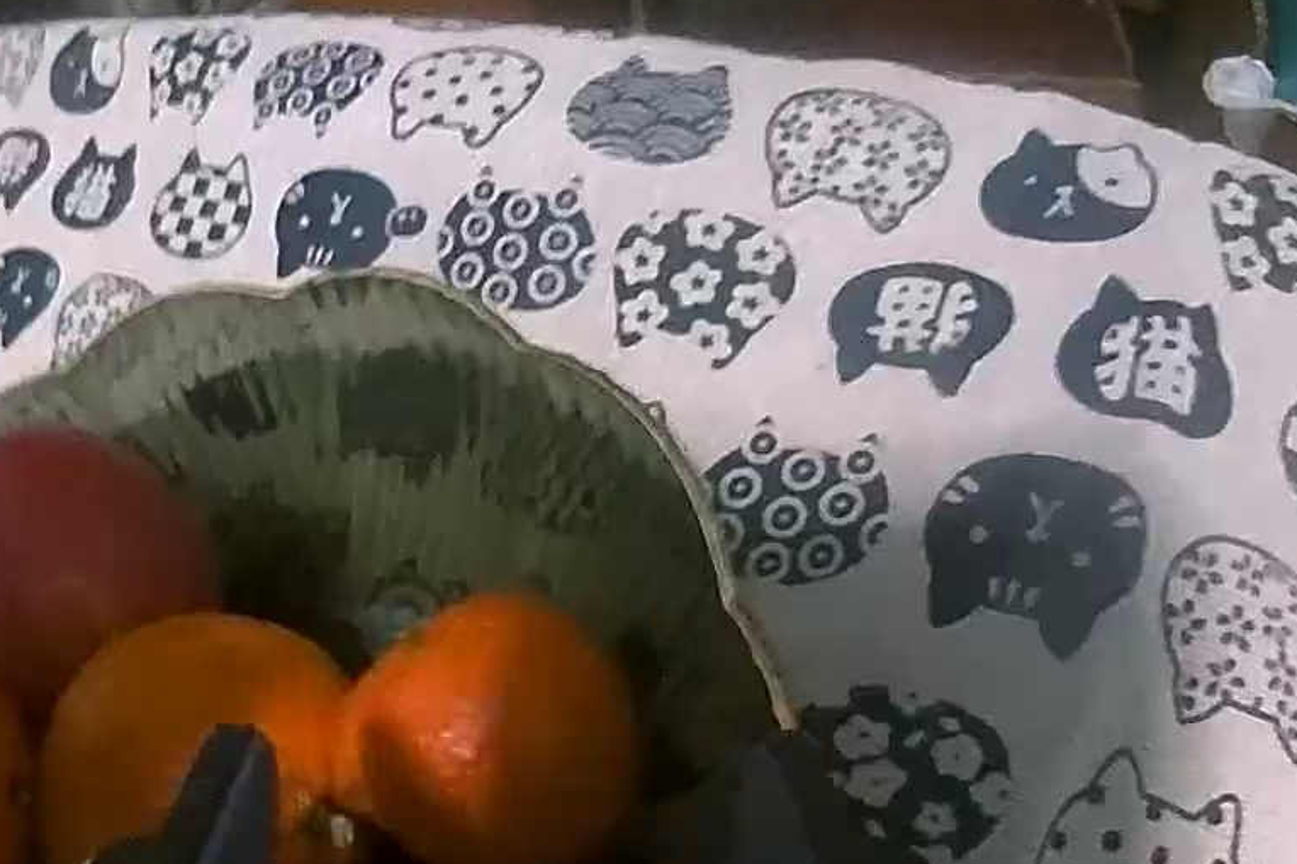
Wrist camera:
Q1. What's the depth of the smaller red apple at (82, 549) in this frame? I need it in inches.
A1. That's 7.3 inches.

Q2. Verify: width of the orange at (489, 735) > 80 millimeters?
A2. No.

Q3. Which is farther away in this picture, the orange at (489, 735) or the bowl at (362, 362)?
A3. The bowl is more distant.

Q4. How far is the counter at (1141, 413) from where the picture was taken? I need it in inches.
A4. It's roughly 6.4 inches from the lens.

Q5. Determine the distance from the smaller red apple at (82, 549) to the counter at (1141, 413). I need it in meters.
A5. Straight line: 0.197 meters.

